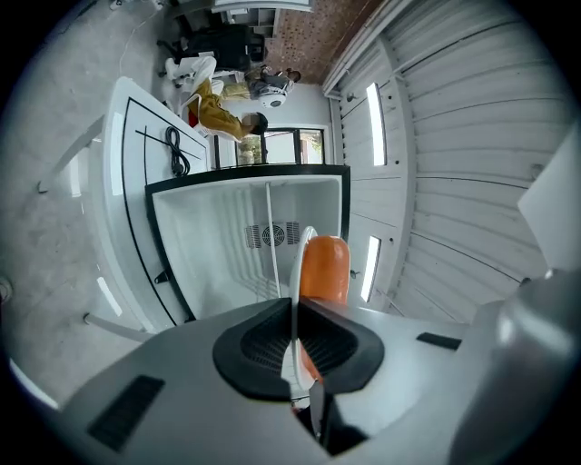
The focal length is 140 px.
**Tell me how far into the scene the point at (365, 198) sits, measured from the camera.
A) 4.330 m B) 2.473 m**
B)

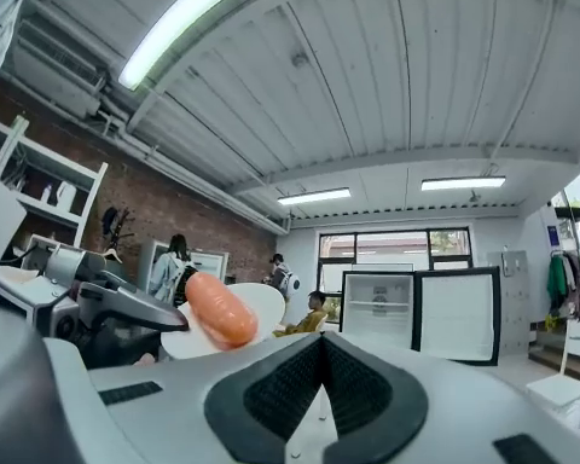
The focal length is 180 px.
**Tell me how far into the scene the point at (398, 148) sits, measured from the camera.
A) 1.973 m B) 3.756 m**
A)

